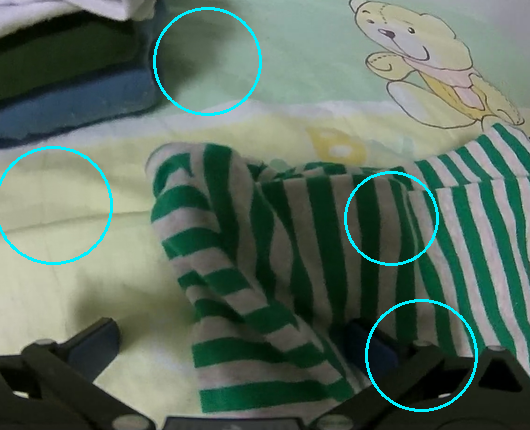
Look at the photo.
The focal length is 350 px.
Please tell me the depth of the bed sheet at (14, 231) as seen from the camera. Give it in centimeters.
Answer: 16.1 cm
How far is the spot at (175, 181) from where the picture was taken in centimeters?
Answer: 13.7 cm
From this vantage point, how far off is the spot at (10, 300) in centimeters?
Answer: 14.1 cm
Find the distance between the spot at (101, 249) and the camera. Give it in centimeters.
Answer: 16.3 cm
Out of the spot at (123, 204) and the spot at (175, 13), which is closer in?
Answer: The spot at (123, 204)
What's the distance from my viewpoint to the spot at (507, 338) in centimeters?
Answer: 13.3 cm
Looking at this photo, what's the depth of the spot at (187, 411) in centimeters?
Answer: 12.9 cm
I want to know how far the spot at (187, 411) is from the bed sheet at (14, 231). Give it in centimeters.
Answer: 13.8 cm
